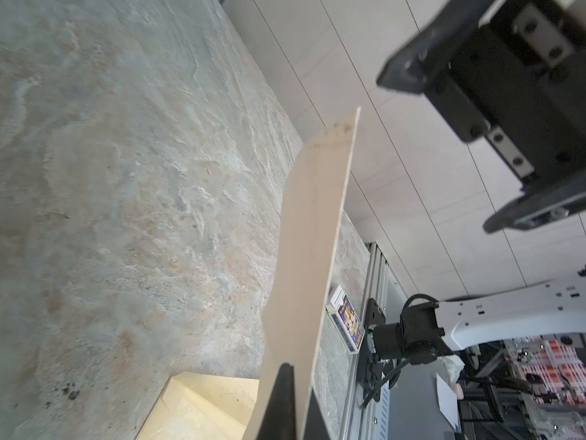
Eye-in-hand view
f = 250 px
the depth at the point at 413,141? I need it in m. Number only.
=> 0.624
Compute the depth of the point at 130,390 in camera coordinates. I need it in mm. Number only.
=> 196
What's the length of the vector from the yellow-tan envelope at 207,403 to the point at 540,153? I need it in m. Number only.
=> 0.330
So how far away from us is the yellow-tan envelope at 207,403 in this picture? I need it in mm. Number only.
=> 234
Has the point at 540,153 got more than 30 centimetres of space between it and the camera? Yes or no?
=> No
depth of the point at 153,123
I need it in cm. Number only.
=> 31.6
